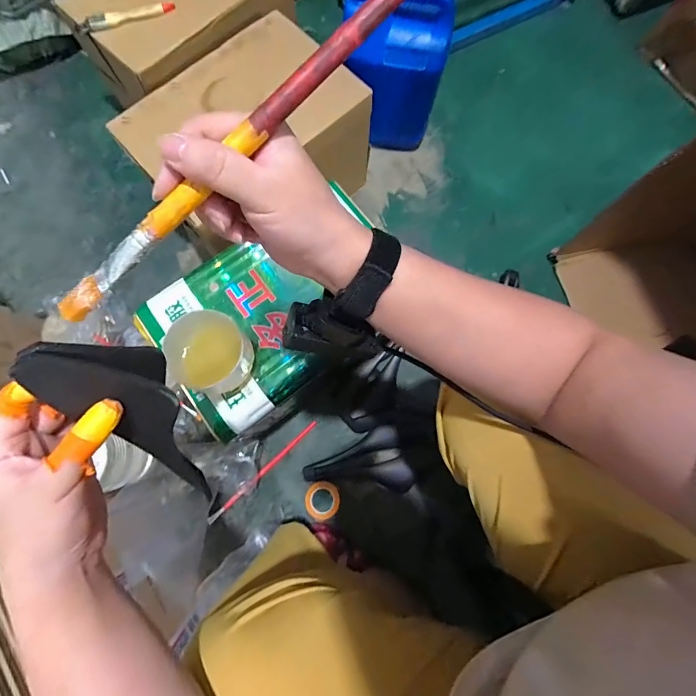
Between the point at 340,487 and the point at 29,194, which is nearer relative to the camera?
the point at 340,487

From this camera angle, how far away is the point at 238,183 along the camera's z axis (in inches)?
7.24

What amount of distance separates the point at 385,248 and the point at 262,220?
81 mm

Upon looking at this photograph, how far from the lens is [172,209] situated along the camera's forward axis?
19.7 cm

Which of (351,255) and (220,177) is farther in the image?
(351,255)

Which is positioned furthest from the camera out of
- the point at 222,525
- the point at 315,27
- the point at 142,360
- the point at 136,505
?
the point at 315,27

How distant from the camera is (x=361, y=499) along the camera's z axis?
69.4 cm

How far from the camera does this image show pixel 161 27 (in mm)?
572

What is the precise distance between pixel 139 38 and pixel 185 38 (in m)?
0.072

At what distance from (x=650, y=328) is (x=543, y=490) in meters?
0.702

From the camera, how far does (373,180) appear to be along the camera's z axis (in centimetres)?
80.3

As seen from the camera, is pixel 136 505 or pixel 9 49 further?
pixel 9 49

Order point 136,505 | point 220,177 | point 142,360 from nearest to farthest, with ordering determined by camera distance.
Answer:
point 220,177, point 142,360, point 136,505

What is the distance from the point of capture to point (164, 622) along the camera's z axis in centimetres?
53.8

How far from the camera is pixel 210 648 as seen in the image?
0.977 feet

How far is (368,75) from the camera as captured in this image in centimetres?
63.9

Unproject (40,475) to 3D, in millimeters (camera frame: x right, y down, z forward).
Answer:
(-189, 76, 231)

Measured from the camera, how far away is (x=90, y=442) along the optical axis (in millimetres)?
249

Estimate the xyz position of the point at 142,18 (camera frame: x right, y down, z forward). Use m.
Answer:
(-0.345, -0.554, 0.569)

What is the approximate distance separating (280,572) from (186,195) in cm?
47.9

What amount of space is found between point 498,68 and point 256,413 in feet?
3.435

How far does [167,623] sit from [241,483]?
21.0 cm

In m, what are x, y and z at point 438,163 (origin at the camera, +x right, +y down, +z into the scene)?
(0.207, -0.427, 0.825)
